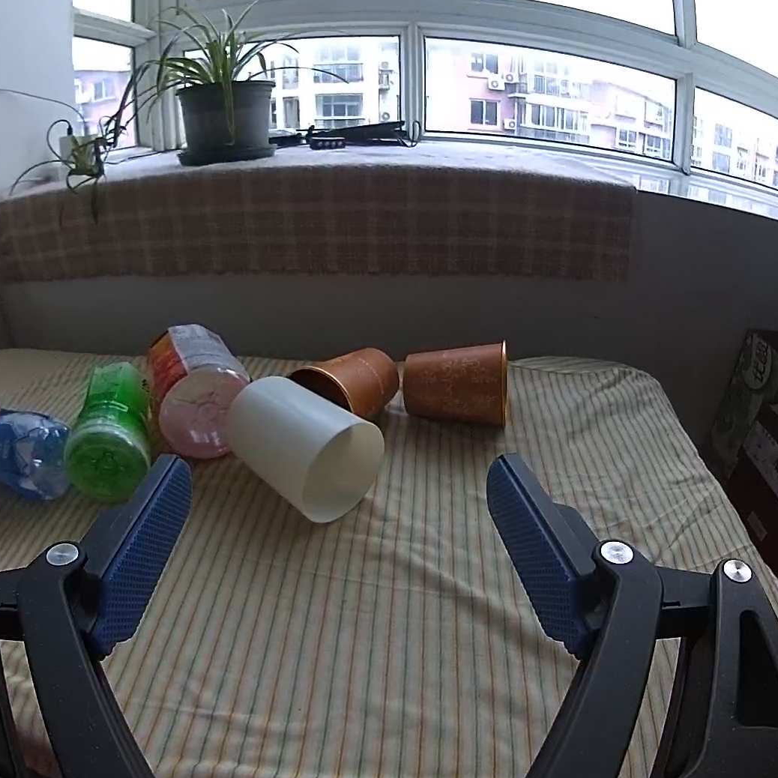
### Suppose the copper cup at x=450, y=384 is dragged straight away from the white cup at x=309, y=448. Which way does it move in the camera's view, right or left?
Right.

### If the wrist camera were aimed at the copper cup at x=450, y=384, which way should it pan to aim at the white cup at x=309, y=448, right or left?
Left.

